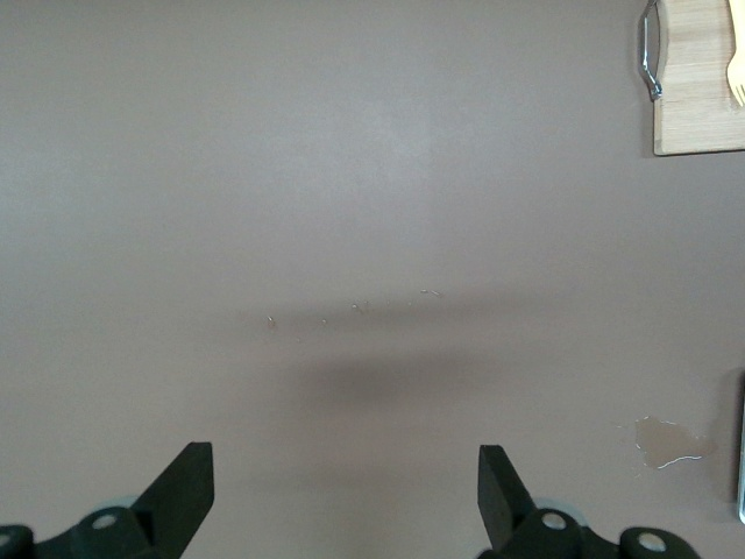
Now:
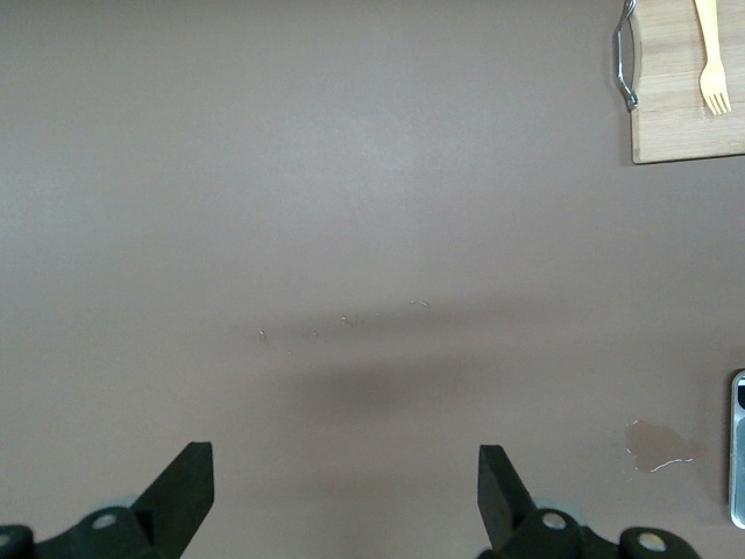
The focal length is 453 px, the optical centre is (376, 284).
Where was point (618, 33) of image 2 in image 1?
[645, 19]
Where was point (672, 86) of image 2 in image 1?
[698, 76]
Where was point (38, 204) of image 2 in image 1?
[44, 182]
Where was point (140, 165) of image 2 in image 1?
[149, 145]
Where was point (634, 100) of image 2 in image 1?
[659, 90]
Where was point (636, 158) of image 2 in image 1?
[657, 150]
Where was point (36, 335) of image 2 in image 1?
[40, 317]
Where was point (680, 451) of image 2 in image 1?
[690, 448]
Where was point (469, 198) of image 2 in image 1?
[485, 187]
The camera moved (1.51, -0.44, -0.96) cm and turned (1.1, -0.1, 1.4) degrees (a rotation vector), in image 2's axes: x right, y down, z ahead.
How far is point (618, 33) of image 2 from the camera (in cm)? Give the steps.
Same point in image 1: (645, 19)
Lens distortion: small
Without the rotation = (645, 19) rotated by (-1.1, 0.1, -1.4) degrees = (637, 24)
Disparity in x = 637 - 618 = 19 px
Pixels from centre = 637 - 376 = 261 px
Depth = (focal length * move right - pixels from centre * move ahead) / disparity = (453 * 1.51 - 261 * (-0.96)) / 19 = (684.03 - (-250.56)) / 19 = 934.59 / 19 = 49.2 cm
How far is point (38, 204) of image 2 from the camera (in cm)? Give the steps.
Same point in image 1: (44, 182)
Lens distortion: small
Without the rotation = (44, 182) rotated by (-1.1, 0.1, -1.4) degrees = (44, 199)
Disparity in x = 44 - 38 = 6 px, too small to triangulate
Depth ~ 53.8 cm
